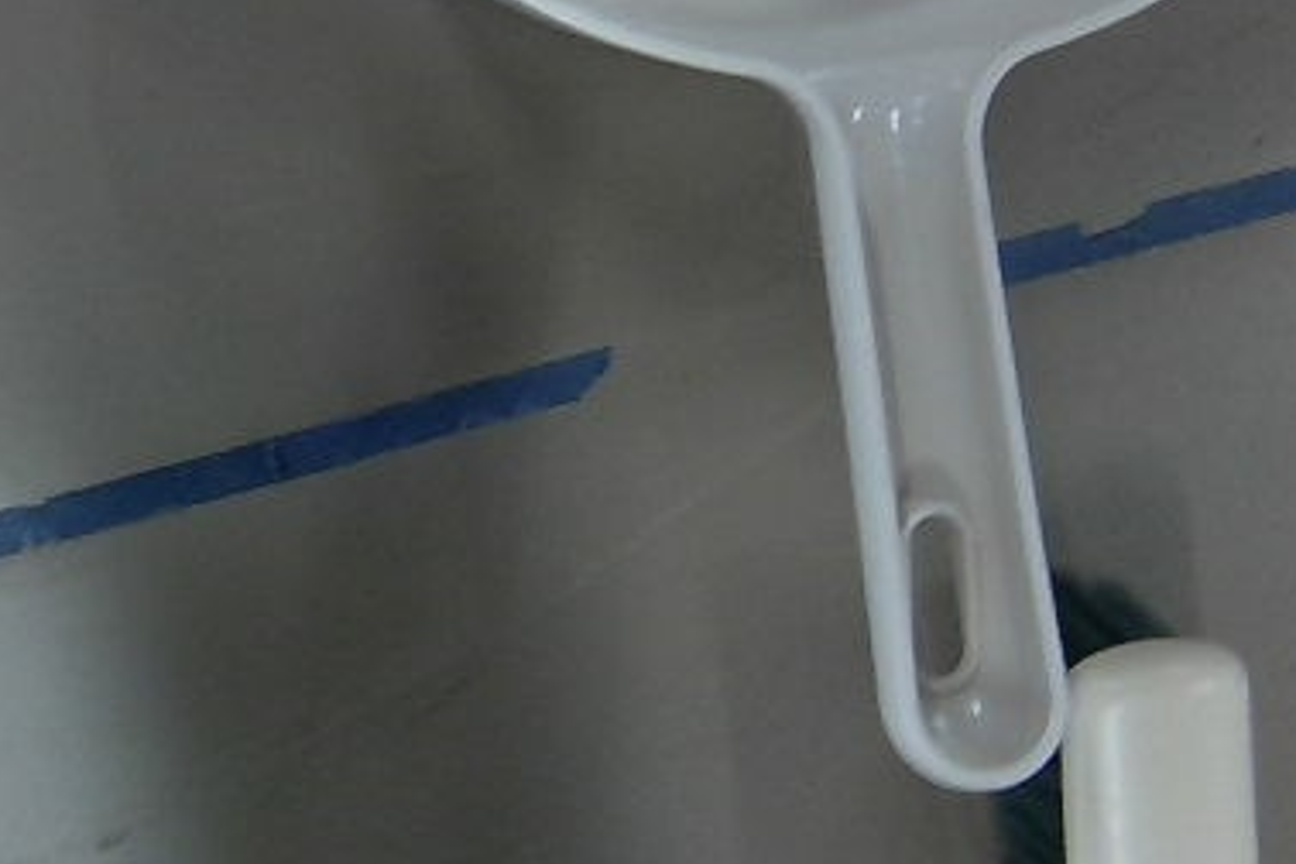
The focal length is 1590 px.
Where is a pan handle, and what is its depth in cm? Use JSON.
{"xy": [965, 636], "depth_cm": 28.6}
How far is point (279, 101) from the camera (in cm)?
34.7
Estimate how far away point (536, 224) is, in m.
0.354
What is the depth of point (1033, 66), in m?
0.358
